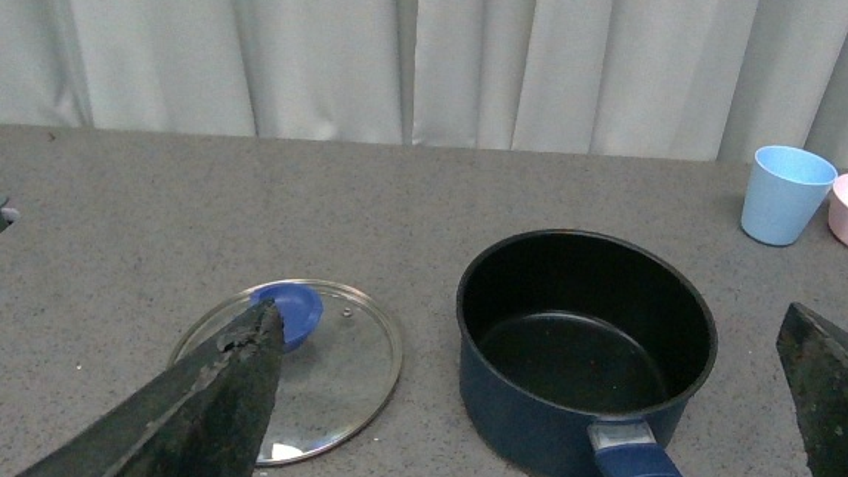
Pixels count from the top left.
[INFO] the pot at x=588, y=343 L/R of the jaws: Right.
[INFO] the pot distance along gripper axis: 271 mm.
